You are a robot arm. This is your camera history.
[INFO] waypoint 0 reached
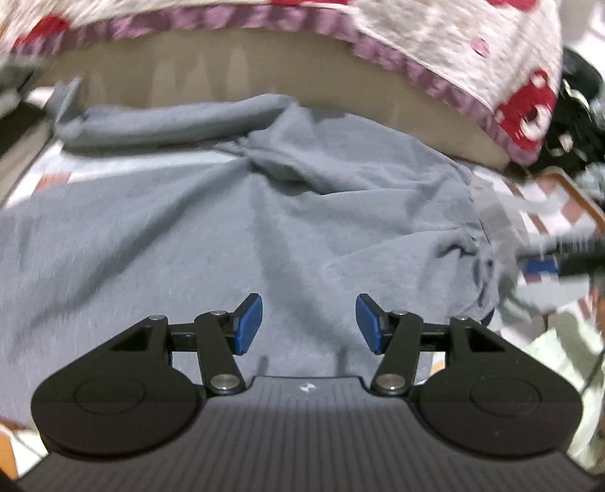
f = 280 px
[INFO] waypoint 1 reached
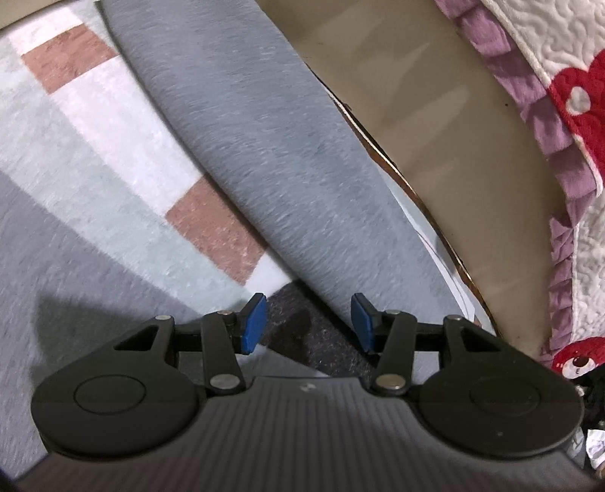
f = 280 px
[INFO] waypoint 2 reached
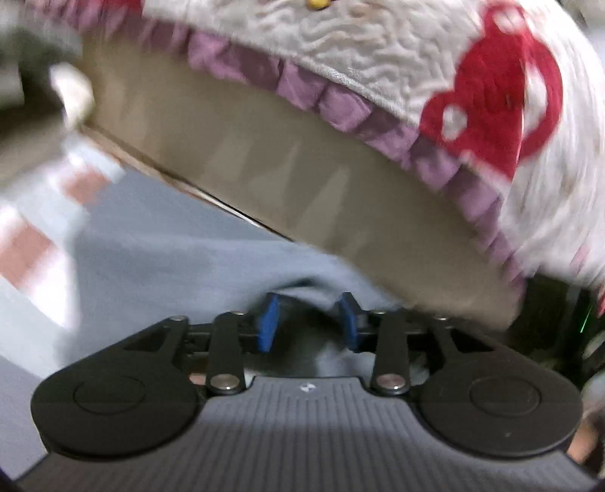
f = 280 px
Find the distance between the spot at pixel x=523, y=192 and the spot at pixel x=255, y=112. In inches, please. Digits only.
15.0
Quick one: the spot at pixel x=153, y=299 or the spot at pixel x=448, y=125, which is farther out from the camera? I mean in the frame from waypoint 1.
spot at pixel x=448, y=125
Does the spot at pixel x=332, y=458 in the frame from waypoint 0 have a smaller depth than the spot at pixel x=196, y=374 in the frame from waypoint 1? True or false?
true
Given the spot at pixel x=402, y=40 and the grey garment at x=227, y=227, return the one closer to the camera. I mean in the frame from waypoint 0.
grey garment at x=227, y=227
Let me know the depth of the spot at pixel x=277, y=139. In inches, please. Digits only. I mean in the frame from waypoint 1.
8.2
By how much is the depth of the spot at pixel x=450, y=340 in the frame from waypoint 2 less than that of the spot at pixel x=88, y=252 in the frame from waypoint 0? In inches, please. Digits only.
7.1
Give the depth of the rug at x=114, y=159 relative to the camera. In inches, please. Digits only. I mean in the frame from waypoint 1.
5.6
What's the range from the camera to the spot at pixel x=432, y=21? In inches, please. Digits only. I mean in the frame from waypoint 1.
8.6
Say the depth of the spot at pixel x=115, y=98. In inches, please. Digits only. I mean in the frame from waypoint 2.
12.6
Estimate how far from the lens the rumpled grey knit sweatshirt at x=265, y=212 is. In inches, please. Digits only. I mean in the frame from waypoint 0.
13.1
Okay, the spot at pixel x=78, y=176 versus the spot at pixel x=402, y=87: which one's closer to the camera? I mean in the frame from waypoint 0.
spot at pixel x=78, y=176
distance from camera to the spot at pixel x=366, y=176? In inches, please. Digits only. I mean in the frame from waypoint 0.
16.1
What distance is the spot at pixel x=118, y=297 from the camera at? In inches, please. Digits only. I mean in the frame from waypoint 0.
9.3
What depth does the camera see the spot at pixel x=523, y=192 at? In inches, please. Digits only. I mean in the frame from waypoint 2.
12.2
